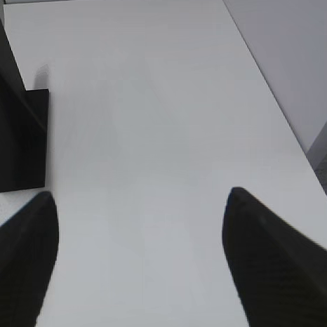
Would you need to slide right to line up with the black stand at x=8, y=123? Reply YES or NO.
NO
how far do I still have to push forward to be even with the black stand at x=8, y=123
0.256 metres
